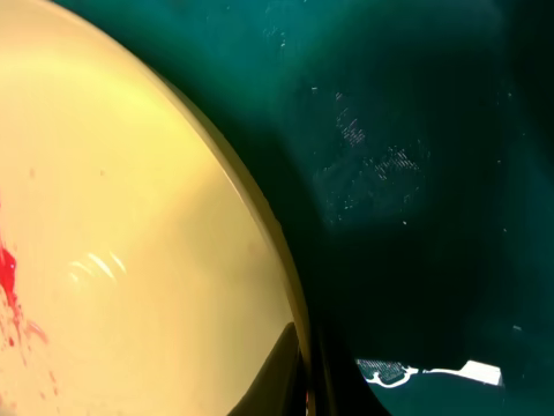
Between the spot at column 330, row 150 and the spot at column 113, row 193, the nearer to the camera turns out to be the spot at column 330, row 150.
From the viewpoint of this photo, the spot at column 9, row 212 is 13.4 cm away.
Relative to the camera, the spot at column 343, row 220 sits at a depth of 8.6 cm.
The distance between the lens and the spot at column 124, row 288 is 12.1 cm.
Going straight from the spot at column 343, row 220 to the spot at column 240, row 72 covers 4.2 cm.
